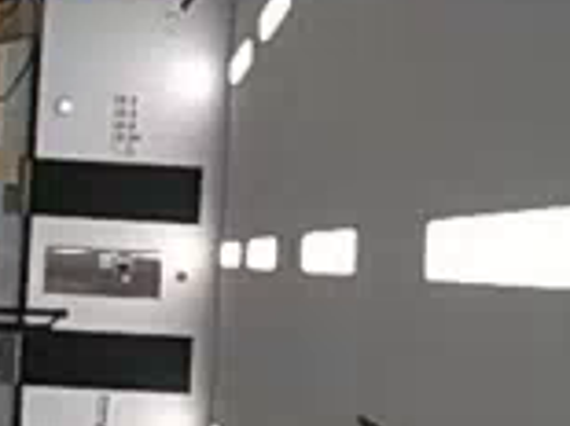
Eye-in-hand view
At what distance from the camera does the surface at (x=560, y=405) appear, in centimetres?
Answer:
It's 268.2 centimetres away.
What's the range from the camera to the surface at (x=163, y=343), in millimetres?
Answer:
Somewhere near 8894 millimetres.
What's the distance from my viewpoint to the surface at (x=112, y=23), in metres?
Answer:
8.708 metres or so.
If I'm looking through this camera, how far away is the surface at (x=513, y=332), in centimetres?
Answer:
299.5 centimetres.
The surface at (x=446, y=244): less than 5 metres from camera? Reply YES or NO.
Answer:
YES.
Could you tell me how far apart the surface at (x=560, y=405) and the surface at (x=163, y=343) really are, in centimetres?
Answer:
roughly 666.0 centimetres
